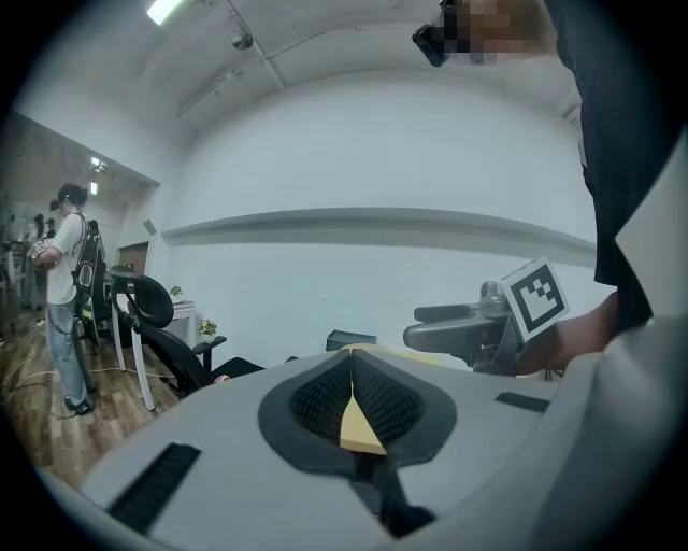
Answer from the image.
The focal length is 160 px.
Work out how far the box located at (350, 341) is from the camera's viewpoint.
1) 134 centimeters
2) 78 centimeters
2

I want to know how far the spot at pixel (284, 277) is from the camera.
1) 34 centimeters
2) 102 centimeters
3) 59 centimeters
2

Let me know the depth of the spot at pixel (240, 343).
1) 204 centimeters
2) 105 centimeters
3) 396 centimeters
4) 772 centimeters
2

